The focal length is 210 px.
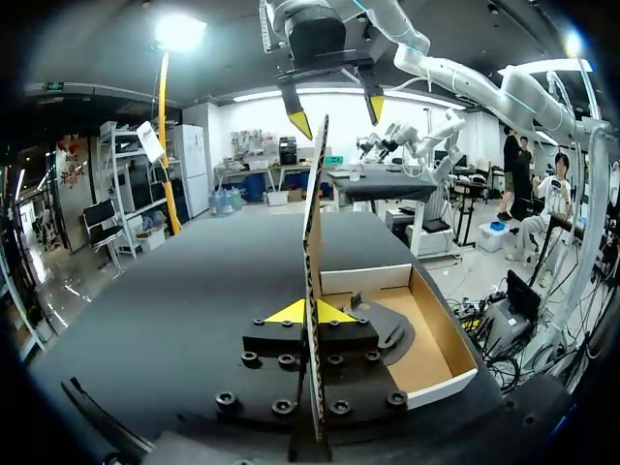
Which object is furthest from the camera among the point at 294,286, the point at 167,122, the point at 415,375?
the point at 167,122

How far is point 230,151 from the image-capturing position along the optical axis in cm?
458.0

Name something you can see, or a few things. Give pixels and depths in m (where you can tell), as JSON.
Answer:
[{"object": "phone stand", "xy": [393, 335], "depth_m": 0.178}, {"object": "cardboard", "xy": [314, 242]}]

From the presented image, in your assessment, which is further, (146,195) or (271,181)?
(271,181)

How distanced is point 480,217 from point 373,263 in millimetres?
3863

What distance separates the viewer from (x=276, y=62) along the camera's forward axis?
3.36 metres

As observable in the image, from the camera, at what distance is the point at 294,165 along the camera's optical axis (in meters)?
4.28

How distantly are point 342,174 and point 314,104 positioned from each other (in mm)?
3628

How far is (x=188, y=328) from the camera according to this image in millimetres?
219

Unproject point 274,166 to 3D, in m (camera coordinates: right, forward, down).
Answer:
(-0.807, 4.266, -1.341)

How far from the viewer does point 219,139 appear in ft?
14.41

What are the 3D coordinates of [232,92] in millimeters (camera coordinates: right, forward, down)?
(-1864, 3764, -3165)

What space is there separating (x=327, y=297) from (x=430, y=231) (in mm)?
1664

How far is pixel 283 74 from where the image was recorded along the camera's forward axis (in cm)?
21.0

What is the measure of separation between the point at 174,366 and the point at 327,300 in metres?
0.23

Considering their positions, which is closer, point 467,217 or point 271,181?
point 467,217

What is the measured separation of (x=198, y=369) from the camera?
161 mm

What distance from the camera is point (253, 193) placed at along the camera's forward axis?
440.7 centimetres
